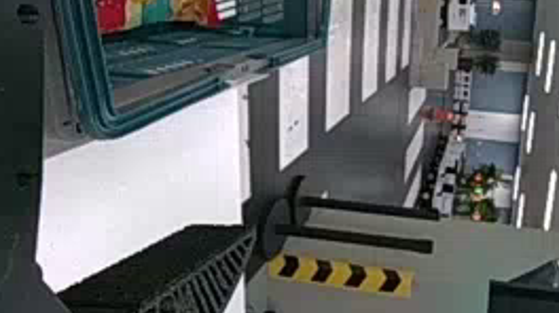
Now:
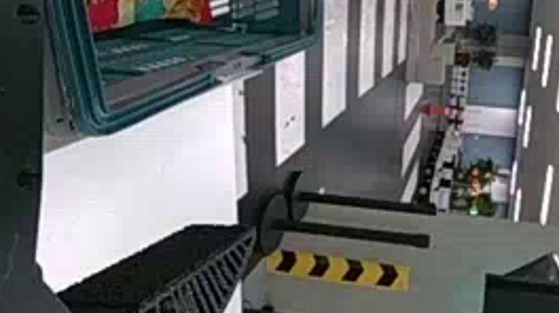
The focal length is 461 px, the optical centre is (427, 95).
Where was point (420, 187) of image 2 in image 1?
[423, 192]
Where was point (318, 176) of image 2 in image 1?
[321, 180]
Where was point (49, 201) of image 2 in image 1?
[54, 206]
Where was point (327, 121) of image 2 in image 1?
[330, 126]
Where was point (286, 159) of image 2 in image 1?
[290, 163]
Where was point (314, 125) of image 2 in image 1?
[317, 130]
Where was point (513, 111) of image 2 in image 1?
[516, 116]
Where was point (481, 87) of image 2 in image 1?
[484, 93]
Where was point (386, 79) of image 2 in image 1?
[389, 84]
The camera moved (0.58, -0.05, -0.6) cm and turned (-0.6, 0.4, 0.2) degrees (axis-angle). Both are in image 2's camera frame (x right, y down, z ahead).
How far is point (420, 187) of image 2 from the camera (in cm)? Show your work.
Same point in image 1: (423, 192)
Lens distortion: small
Without the rotation = (423, 192) rotated by (0.6, -0.4, -0.2) degrees = (420, 187)
Parallax in x = 420 - 420 = 0 px, too small to triangulate
Estimated depth ≈ 940.8 cm
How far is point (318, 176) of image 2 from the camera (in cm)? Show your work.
Same point in image 1: (321, 180)
Lens distortion: small
Without the rotation = (321, 180) rotated by (0.6, -0.4, -0.2) degrees = (318, 176)
Parallax in x = 318 - 318 = 0 px, too small to triangulate
Estimated depth ≈ 328.5 cm
